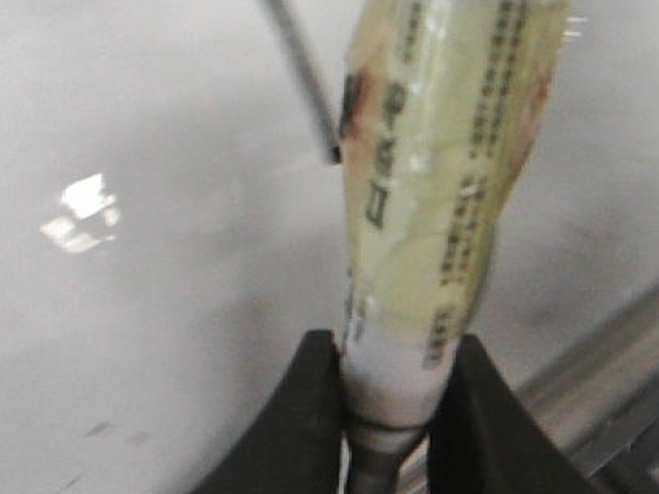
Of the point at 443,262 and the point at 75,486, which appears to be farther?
the point at 75,486

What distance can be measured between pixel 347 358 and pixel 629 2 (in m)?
0.14

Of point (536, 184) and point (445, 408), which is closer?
point (445, 408)

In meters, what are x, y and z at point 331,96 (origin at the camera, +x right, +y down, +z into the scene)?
(0.000, -0.030, 0.156)

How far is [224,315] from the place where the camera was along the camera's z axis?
5.87 inches

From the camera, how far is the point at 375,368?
0.10 metres

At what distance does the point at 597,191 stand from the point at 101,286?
12.4 cm

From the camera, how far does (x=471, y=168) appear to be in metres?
0.09

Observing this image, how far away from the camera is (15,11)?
0.12 m

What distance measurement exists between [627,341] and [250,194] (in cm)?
11.4

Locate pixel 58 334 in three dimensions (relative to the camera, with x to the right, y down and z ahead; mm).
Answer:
(-43, 14, 134)

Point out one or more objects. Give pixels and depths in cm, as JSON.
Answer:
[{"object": "marker", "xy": [432, 216], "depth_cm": 8.9}]

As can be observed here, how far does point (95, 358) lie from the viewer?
0.453 ft

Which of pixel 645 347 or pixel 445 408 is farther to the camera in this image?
pixel 645 347

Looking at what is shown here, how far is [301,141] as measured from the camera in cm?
15.3

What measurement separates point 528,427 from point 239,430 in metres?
0.08

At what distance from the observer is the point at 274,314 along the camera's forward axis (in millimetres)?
154

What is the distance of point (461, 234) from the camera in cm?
9.1
